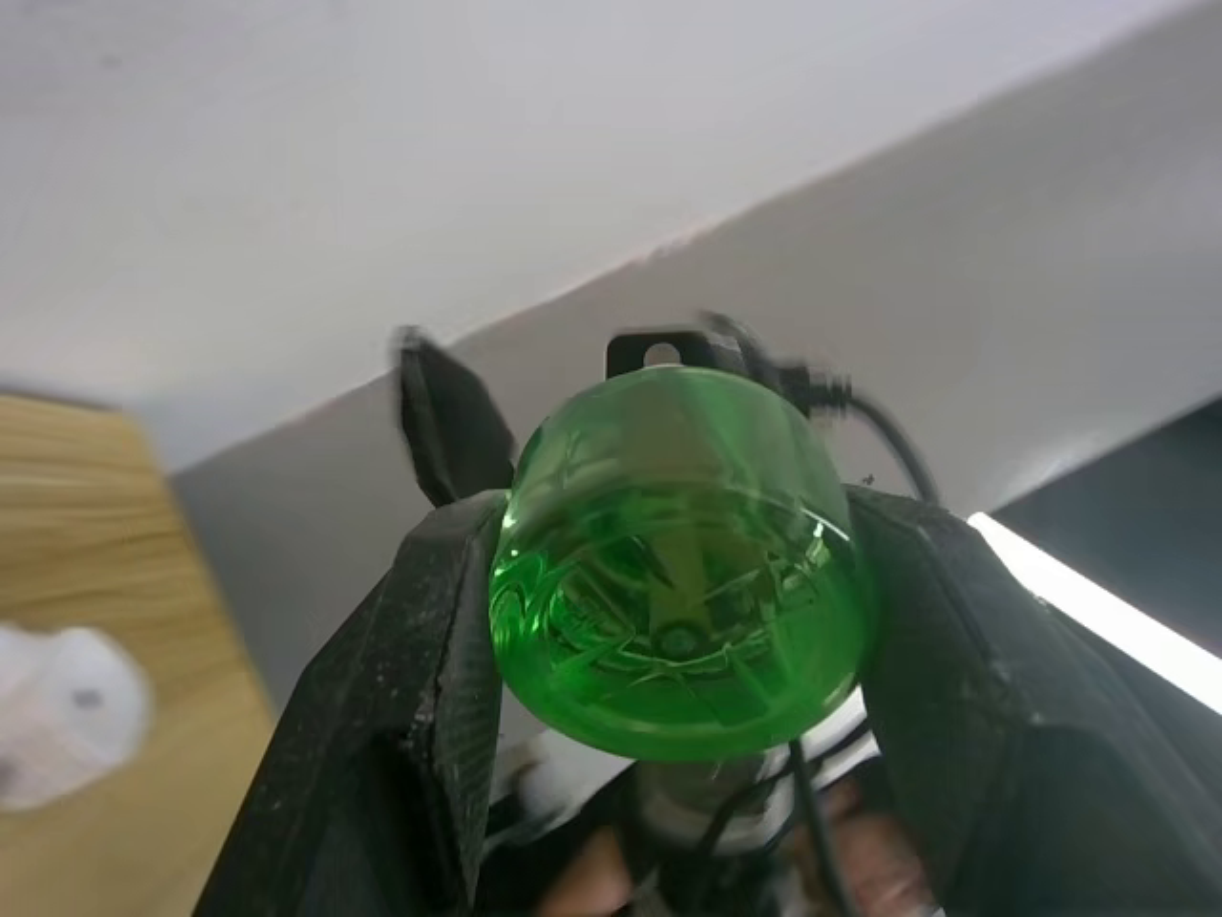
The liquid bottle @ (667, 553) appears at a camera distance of 0.079m.
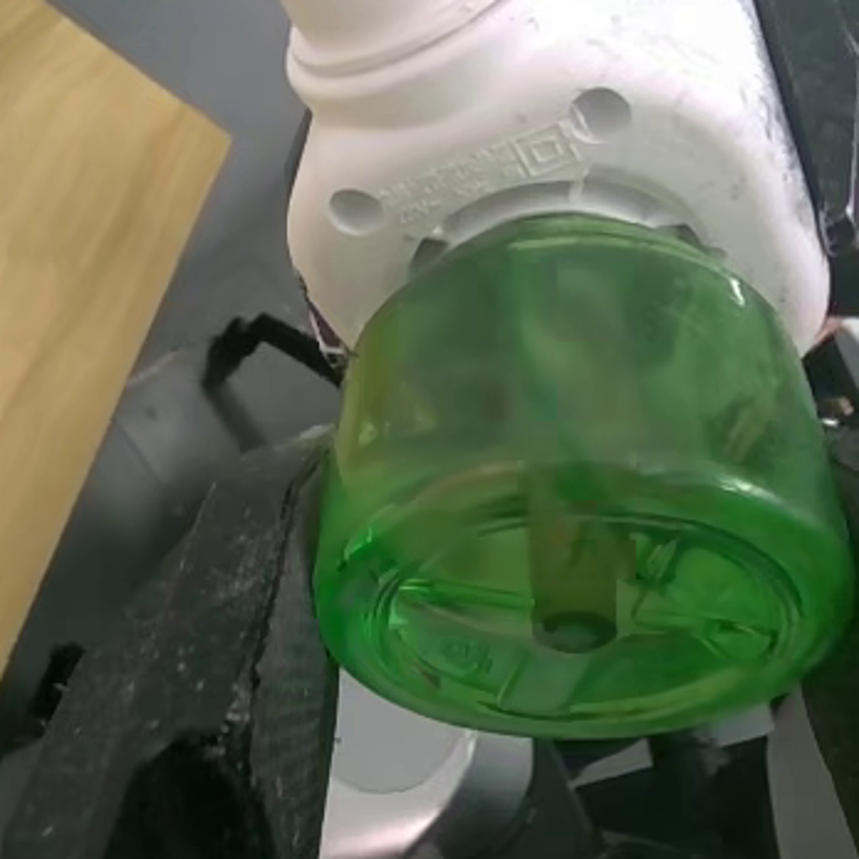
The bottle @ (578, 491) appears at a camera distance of 0.067m.
